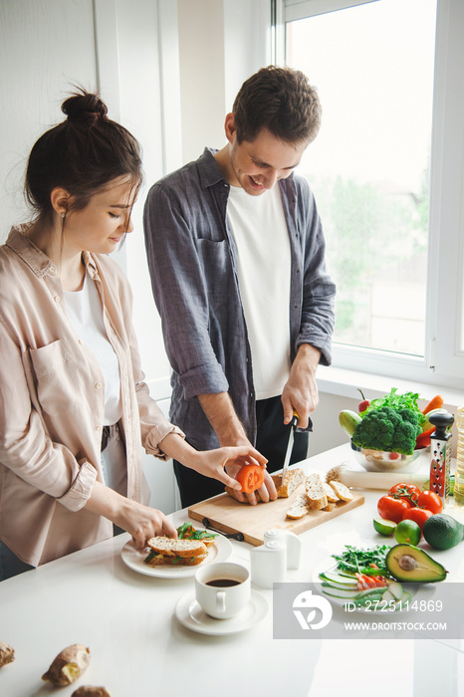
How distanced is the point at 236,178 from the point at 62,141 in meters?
0.62

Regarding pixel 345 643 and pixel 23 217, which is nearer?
pixel 345 643

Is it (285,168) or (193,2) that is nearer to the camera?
(285,168)

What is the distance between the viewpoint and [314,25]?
284 centimetres

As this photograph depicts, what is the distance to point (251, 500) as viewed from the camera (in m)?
1.56

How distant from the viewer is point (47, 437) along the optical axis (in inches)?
53.8

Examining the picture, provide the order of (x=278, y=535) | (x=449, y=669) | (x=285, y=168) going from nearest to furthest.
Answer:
1. (x=449, y=669)
2. (x=278, y=535)
3. (x=285, y=168)

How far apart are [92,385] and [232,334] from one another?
545 mm

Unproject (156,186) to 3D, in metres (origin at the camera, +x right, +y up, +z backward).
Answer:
(-0.21, 0.45, -1.80)

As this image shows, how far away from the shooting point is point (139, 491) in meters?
1.64

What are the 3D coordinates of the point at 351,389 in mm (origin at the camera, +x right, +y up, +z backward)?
(483, -166, -2594)

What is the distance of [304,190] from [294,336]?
46 cm

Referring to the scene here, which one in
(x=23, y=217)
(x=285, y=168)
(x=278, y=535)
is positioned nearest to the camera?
(x=278, y=535)

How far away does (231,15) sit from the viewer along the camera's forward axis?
9.18 feet

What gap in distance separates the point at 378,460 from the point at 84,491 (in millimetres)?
819

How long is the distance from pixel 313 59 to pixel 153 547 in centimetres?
237

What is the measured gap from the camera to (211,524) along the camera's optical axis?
1.48m

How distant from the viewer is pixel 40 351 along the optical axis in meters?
1.34

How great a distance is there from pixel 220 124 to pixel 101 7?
29.3 inches

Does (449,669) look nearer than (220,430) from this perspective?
Yes

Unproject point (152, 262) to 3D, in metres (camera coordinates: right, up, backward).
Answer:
(-0.22, 0.24, -1.78)

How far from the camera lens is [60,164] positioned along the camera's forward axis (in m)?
1.36

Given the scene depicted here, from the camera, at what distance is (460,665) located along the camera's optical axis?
1019 millimetres
